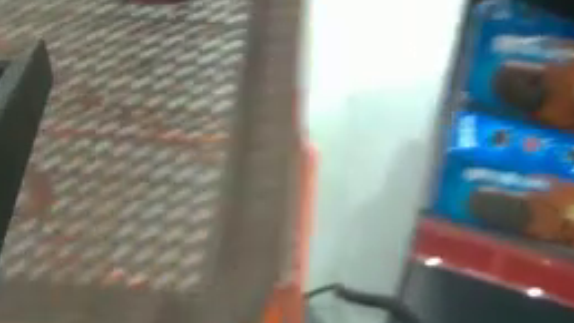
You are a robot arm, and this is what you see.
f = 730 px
**Question:** Work out how far the surface at <234, 284> is from the surface at <196, 237>. I need it in inches.
**Answer:** ~3.8 inches

**Question:** Could you work out the distance between the surface at <566, 252> and the surface at <187, 246>, in inches?
**Answer:** ~16.5 inches

**Question:** How far away from the viewer does the surface at <187, 246> sit, in inches?
**Answer:** ~12.7 inches

**Question:** checking depth order, the surface at <228, 132> or the surface at <566, 252> nearer the camera?
**Answer:** The surface at <228, 132>

**Question:** is the camera less than 5.4 inches away from the surface at <45, 235>
Answer yes or no.
**Answer:** No

**Question:** I'm trying to tell which is farther from the camera, the surface at <234, 284> or the surface at <196, 237>.
**Answer:** The surface at <196, 237>

**Question:** Estimate the distance that separates the surface at <228, 132> and the surface at <45, 235>. I need it in inches.
**Answer:** ~3.8 inches

**Question:** Depth to the surface at <127, 266>, please. I need it in inches.
**Answer:** ~12.5 inches

